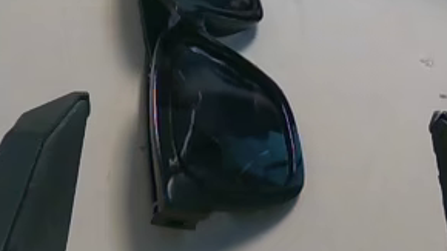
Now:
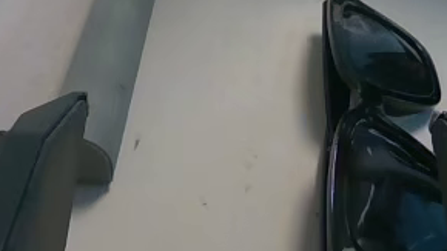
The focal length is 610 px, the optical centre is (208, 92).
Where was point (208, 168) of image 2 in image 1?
[12, 112]
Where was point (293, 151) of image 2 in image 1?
[111, 84]
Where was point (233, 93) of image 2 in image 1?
[36, 27]
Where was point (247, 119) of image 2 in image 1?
[55, 54]
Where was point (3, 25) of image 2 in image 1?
out of view
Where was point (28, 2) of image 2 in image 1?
out of view
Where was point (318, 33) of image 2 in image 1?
out of view
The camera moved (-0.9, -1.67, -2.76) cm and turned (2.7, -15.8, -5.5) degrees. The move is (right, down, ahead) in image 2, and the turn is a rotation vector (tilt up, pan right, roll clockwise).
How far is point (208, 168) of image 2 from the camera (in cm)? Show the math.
In image 1: (12, 112)
Lens distortion: small
With the camera's turn undone = (12, 112) rotated by (-2.7, 15.8, 5.5) degrees = (184, 129)
Disparity in y = 129 − 168 = -39 px
Pixels from centre = 129 − 92 = 37 px
Depth = (focal length × move down − pixels from centre × move ahead) ÷ disparity = (610 × (-1.67) − 37 × (-2.76)) ÷ (-39) = (-1018.7 − (-102.12)) ÷ (-39) = -916.58 ÷ (-39) = 23.5 cm
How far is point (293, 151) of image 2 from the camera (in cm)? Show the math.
In image 1: (111, 84)
Lens distortion: small
With the camera's turn undone = (111, 84) rotated by (-2.7, 15.8, 5.5) degrees = (280, 112)
Disparity in y = 112 − 151 = -39 px
Pixels from centre = 112 − 92 = 20 px
Depth = (focal length × move down − pixels from centre × move ahead) ÷ disparity = (610 × (-1.67) − 20 × (-2.76)) ÷ (-39) = (-1018.7 − (-55.2)) ÷ (-39) = -963.5 ÷ (-39) = 24.7 cm
